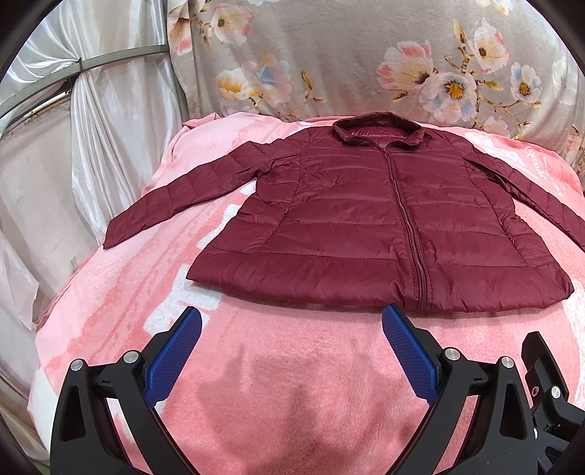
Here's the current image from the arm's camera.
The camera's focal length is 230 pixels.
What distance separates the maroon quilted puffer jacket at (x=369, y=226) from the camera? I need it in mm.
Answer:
270
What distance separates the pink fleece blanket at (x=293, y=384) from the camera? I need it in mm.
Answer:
172
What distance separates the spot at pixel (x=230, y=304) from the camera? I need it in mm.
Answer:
243
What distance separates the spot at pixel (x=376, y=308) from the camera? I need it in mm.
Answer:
214
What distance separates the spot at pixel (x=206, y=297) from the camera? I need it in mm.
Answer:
255
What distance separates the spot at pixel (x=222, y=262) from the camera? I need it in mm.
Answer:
256
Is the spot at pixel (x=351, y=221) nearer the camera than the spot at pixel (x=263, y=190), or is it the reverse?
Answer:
spot at pixel (x=351, y=221)
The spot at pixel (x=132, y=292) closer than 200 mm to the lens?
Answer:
No.
